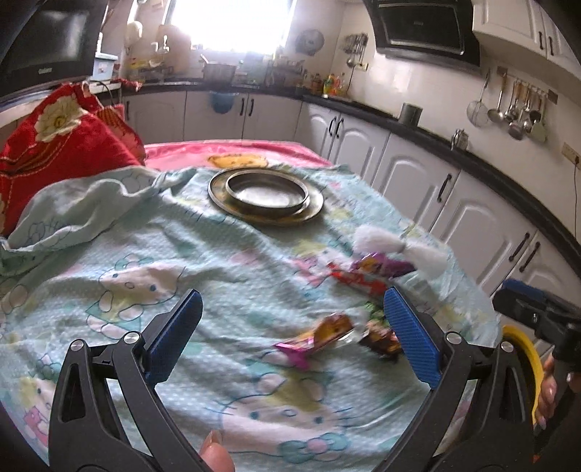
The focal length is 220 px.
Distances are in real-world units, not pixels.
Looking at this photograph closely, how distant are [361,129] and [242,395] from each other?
1.230m

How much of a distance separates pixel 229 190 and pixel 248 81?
1740mm

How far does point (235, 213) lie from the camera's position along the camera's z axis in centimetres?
30.6

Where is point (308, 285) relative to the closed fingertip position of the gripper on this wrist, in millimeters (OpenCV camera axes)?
(21, 27, 115)

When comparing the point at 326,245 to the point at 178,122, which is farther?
the point at 178,122

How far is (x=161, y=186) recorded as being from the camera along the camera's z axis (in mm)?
306

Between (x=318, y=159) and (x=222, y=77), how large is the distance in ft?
3.656

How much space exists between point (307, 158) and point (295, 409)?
60.3 cm

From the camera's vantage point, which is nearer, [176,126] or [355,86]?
[176,126]

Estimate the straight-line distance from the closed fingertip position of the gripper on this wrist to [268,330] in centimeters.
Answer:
8.6

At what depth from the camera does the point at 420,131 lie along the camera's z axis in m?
1.115

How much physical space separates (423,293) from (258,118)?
149.5 centimetres

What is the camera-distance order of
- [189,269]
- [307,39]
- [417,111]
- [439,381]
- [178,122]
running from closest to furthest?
[439,381] < [189,269] < [417,111] < [178,122] < [307,39]

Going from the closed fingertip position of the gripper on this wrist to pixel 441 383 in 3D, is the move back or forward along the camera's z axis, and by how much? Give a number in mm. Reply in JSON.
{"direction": "back", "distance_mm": 88}

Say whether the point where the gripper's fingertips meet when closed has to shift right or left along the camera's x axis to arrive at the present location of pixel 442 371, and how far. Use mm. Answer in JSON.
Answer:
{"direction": "right", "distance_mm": 50}

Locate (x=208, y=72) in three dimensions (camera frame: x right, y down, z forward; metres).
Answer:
(-0.541, -1.052, 1.135)

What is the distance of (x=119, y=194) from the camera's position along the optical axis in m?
0.244

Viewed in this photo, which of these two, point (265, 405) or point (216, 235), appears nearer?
point (265, 405)

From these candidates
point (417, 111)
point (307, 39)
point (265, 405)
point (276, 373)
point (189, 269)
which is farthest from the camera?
point (307, 39)

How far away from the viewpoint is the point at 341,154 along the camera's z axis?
1245 millimetres

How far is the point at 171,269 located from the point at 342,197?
1.138 ft

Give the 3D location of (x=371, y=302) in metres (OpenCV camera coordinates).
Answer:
(0.094, 0.083, 0.239)

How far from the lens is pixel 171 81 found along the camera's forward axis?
1.290m

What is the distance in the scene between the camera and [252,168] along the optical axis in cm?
43.8

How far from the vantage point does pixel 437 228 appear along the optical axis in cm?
79.0

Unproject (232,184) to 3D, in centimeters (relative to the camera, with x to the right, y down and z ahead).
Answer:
(-10.0, -8.2, 37.6)

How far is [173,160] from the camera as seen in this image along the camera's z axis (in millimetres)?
454
